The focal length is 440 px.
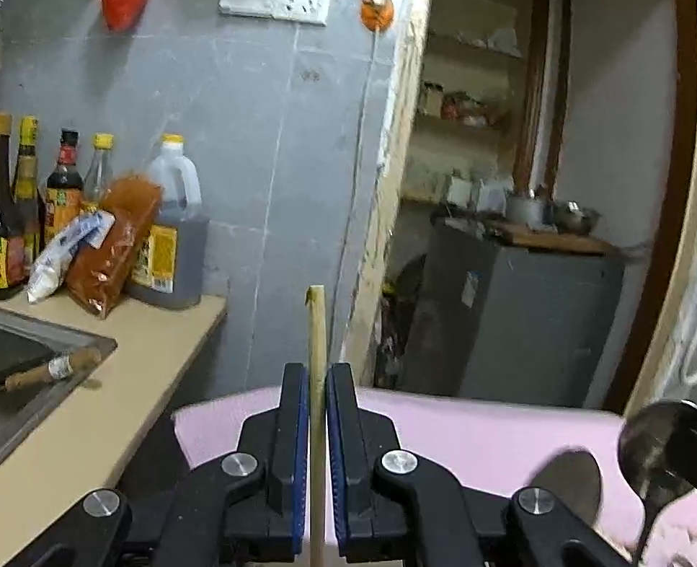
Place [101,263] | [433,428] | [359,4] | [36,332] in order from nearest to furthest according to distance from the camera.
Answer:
[433,428] < [36,332] < [101,263] < [359,4]

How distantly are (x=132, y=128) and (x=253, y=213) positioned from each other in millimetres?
252

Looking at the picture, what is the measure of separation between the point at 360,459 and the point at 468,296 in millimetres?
1183

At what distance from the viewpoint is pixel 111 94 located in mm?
615

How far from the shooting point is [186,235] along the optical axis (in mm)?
598

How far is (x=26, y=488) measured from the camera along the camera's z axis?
23.5 centimetres

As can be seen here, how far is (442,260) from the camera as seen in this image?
1.45 metres

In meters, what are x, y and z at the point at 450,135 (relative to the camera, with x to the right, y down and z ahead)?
(0.490, -0.695, 1.987)

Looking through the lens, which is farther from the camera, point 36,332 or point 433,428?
point 36,332

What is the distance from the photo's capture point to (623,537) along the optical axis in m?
0.30

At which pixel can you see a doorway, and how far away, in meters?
(538, 122), 1.812 meters

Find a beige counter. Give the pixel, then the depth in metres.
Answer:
[120,411], 0.364 metres

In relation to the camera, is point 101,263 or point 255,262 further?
point 255,262

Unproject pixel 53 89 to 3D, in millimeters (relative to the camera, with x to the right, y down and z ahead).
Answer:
(-515, -340, 601)

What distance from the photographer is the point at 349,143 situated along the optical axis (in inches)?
26.25

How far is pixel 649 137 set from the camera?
109.5 centimetres

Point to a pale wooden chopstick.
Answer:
[317, 339]

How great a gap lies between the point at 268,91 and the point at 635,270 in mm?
1148

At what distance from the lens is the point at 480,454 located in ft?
1.31

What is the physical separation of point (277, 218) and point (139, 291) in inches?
9.56
